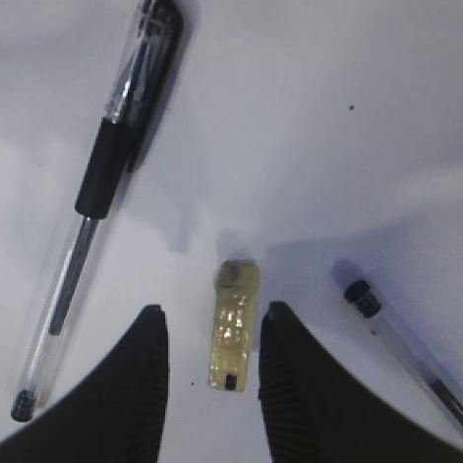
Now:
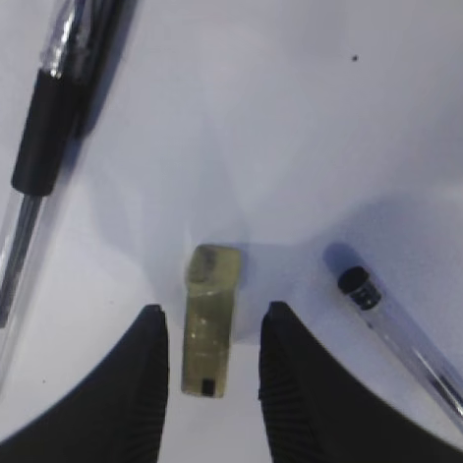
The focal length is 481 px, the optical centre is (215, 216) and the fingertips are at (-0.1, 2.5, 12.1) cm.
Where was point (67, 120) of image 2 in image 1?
[122, 158]
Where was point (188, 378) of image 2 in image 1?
[213, 373]
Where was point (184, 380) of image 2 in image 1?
[210, 375]
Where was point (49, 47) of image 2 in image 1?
[112, 100]
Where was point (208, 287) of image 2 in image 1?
[234, 291]
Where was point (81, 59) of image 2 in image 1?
[136, 109]
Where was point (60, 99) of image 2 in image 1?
[118, 141]
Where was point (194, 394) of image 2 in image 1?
[218, 388]
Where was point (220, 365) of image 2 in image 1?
[241, 362]
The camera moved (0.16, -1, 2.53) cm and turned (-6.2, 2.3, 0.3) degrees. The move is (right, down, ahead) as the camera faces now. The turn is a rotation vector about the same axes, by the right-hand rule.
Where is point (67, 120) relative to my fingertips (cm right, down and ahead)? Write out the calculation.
Same point in image 1: (122, 158)
Lens distortion: small
Without the rotation = (122, 158) rotated by (6.2, -2.3, -0.3) degrees = (99, 104)
Parallax in x = 99 − 67 = 32 px
Pixels from centre = 99 − 215 = -116 px
Depth = (focal length × move right − pixels from centre × move ahead) ÷ parallax = (481 × 0.16 − (-116) × 2.53) ÷ 32 = (76.96 − (-293.48)) ÷ 32 = 370.44 ÷ 32 = 11.6 cm
Right of the camera = (x − centre x) × depth ÷ focal length = (67 − 215) × 11.6 ÷ 481 = -3.6 cm
Down from the camera = (y − centre y) × depth ÷ focal length = (120 − 216) × 11.6 ÷ 481 = -2.3 cm
From the fingertips = (right, down, depth) − fingertips = (-3.6, -2.3, 11.6) − (-0.1, 2.5, 12.1) = (-3.5, -4.8, -0.5) cm
Between the fingers? no
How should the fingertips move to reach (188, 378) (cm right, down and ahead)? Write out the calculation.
Same point in image 1: (213, 373)
Lens distortion: small
Without the rotation = (213, 373) rotated by (6.2, -2.3, -0.3) degrees = (195, 317)
Parallax in y = 317 − 378 = -61 px
Pixels from centre = 317 − 216 = 101 px
Depth = (focal length × move down − pixels from centre × move ahead) ÷ parallax = (481 × (-1) − 101 × 2.53) ÷ (-61) = (-481 − 255.53) ÷ (-61) = -736.53 ÷ (-61) = 12.1 cm
Right of the camera = (x − centre x) × depth ÷ focal length = (188 − 215) × 12.1 ÷ 481 = -0.7 cm
Down from the camera = (y − centre y) × depth ÷ focal length = (378 − 216) × 12.1 ÷ 481 = 4.1 cm
From the fingertips = (right, down, depth) − fingertips = (-0.7, 4.1, 12.1) − (-0.1, 2.5, 12.1) = (-0.6, 1.6, 0.0) cm
Between the fingers? maybe
